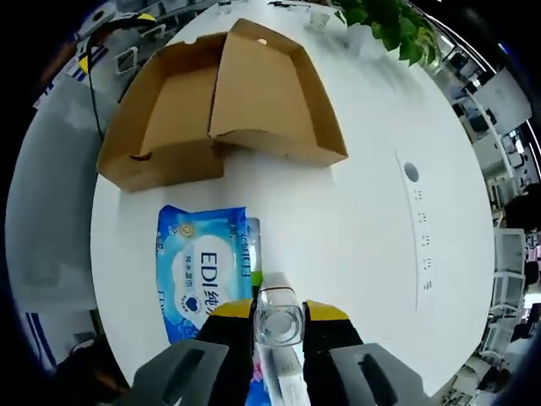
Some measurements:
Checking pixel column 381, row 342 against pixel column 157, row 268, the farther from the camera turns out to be pixel column 381, row 342.
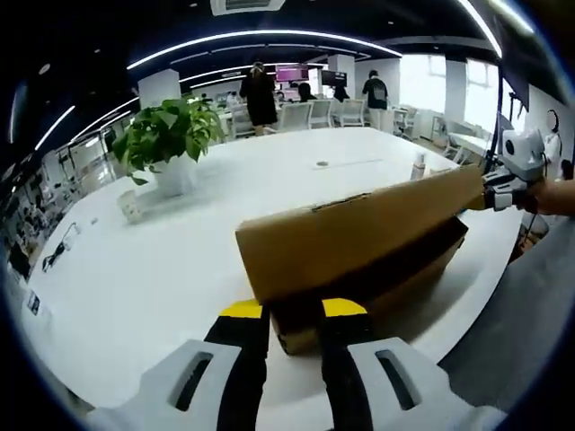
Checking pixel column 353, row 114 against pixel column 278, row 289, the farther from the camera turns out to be pixel column 353, row 114.
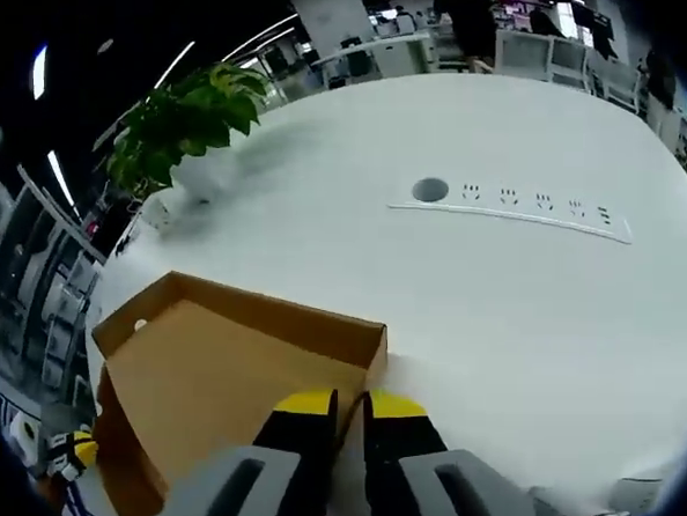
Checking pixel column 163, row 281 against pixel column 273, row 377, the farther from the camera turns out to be pixel column 163, row 281.
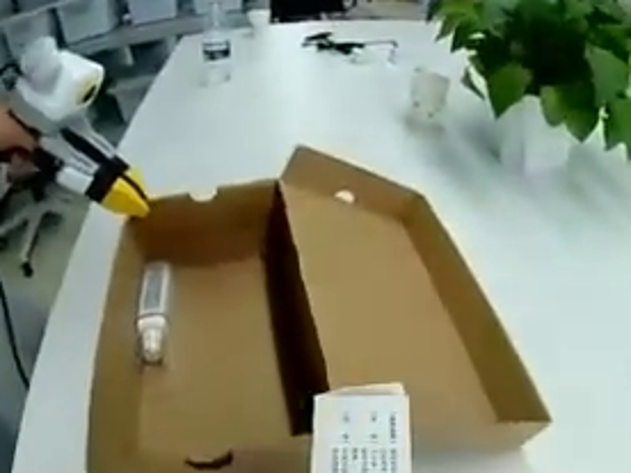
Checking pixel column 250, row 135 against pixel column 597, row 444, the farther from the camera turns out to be pixel column 250, row 135.
